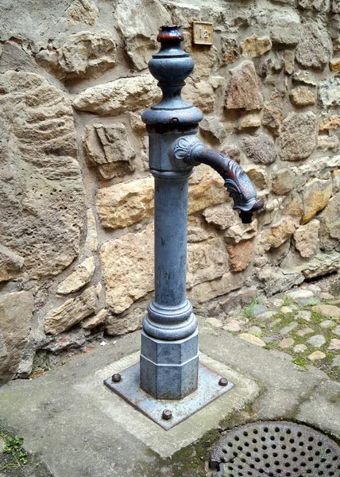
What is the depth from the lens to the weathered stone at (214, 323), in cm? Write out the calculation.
Opposite edges: (206, 318), (222, 326)
Physical size parallel to the image plane ≈ 8.3 cm
Size in the image = √((222 - 206)² + (326 - 318)²) = 18 px
Focal length ≈ 490 px
Distance from the camera = focal length · physical size / size in the image = 490 · 8.3 / 18 = 225.9 cm
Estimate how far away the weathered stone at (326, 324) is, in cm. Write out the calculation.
Opposite edges: (319, 324), (334, 323)
Physical size parallel to the image plane ≈ 7.8 cm
Size in the image = √((334 - 319)² + (324 - 323)²) = 15 px
Distance from the camera = focal length · physical size / size in the image = 490 · 7.8 / 15 = 254.8 cm
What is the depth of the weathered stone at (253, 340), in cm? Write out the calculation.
Opposite edges: (239, 334), (265, 346)
Physical size parallel to the image plane ≈ 13.4 cm
Size in the image = √((265 - 239)² + (346 - 334)²) = 29 px
Distance from the camera = focal length · physical size / size in the image = 490 · 13.4 / 29 = 226.4 cm
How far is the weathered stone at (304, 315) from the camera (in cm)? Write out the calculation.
Opposite edges: (298, 312), (311, 317)
Physical size parallel to the image plane ≈ 7.1 cm
Size in the image = √((311 - 298)² + (317 - 312)²) = 14 px
Distance from the camera = focal length · physical size / size in the image = 490 · 7.1 / 14 = 248.5 cm
